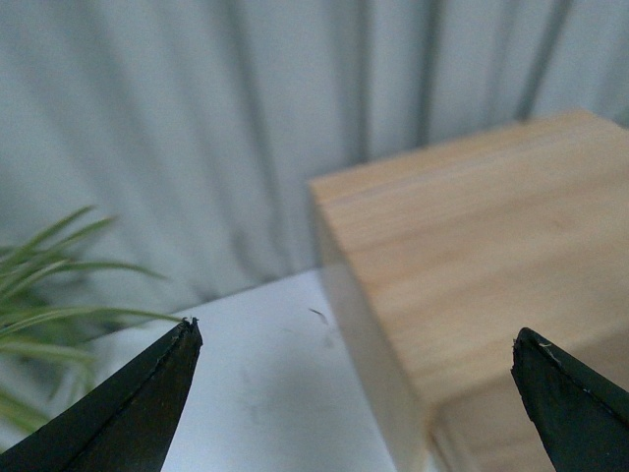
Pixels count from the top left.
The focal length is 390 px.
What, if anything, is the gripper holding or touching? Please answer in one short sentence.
The gripper does not appear to be holding anything.

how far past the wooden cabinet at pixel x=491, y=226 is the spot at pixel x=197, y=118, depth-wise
Around 5.8 cm, I think.

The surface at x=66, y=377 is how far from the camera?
Close to 49.4 cm.

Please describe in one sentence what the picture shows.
The picture shows a light wooden box-like object on a white surface, with a green, long-leaved plant to the left, a pale grey curtain-like backdrop behind, and two black gripper fingers in the foreground.

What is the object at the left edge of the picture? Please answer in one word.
Plant

